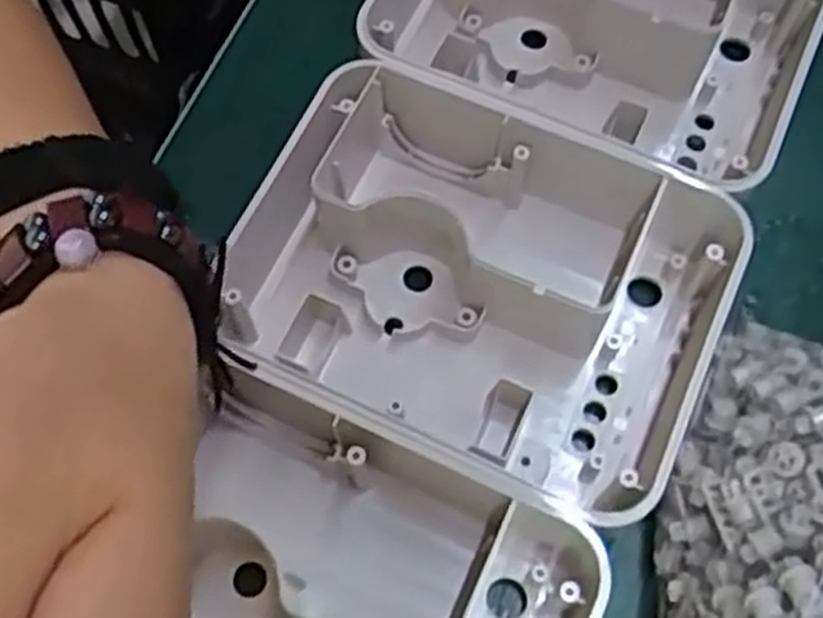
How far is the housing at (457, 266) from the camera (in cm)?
26.5
